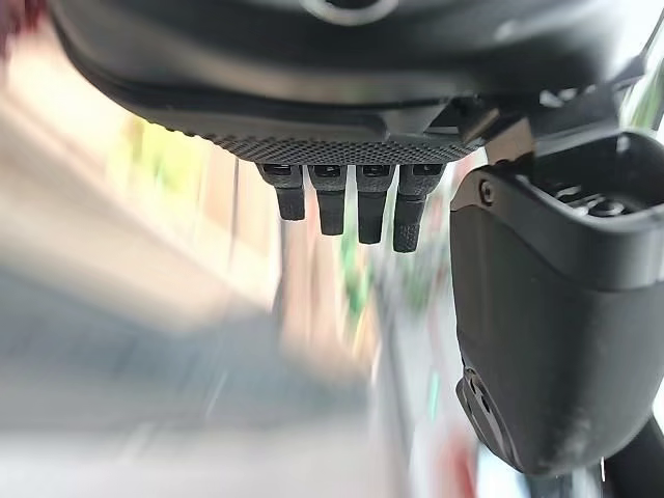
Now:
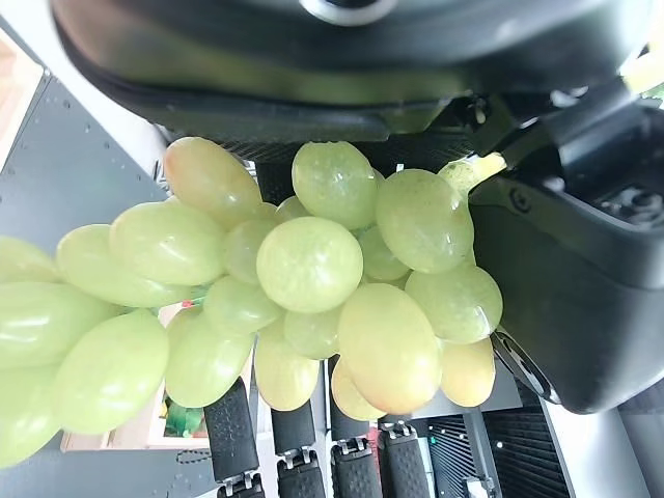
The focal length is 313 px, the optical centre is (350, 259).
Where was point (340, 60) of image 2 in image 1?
on the gripper
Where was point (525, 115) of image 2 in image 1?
on the gripper
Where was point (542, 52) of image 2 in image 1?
on the gripper
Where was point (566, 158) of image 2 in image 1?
moved
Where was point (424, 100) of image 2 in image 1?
on the gripper
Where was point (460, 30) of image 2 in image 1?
moved
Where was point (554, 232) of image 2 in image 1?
on the gripper
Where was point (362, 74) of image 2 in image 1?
on the gripper
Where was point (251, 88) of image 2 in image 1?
on the gripper
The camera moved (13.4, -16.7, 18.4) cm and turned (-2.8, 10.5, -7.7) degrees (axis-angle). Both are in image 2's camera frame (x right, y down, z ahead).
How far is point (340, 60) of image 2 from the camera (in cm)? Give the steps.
In image 1: it moves with the camera, so can't triangulate
Depth by eye ≈ 4.7 cm
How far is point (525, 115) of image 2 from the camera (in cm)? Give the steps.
In image 1: it moves with the camera, so can't triangulate
Depth by eye ≈ 5.4 cm
